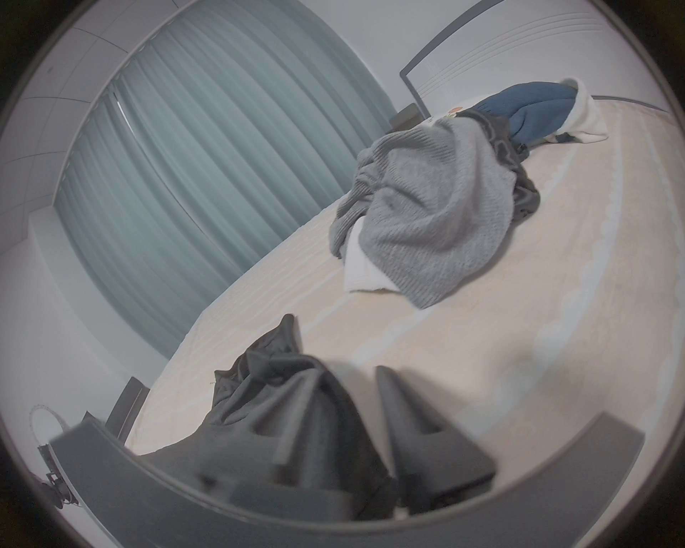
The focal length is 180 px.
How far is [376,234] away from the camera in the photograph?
128 mm

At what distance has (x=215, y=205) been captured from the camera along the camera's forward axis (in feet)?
3.71

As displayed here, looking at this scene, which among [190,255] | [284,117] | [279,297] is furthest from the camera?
[190,255]

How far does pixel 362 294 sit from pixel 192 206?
5.082 feet

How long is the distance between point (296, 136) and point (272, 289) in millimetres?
1170

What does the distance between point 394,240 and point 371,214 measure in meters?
0.04

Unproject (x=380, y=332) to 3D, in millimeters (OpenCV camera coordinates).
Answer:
(29, 44, 135)

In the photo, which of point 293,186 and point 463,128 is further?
point 293,186

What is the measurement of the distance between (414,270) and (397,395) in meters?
0.08

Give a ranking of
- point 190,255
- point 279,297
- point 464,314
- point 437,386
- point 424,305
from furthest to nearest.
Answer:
1. point 190,255
2. point 279,297
3. point 424,305
4. point 464,314
5. point 437,386

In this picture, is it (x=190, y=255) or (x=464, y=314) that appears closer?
(x=464, y=314)

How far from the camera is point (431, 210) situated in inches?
4.47

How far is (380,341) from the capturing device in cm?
12.8

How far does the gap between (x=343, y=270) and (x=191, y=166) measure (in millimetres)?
1520

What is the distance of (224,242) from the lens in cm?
124.2

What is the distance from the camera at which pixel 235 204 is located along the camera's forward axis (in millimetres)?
1157

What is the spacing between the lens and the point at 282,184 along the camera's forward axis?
116.3 centimetres

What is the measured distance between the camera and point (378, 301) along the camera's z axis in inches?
6.37

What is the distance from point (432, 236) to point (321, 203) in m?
1.26

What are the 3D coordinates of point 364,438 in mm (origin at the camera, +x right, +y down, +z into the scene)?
(11, 83, 74)

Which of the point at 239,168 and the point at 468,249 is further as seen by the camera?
the point at 239,168

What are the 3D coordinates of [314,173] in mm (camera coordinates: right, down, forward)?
(-190, -692, 1168)

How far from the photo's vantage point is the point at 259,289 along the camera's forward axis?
1.589 ft
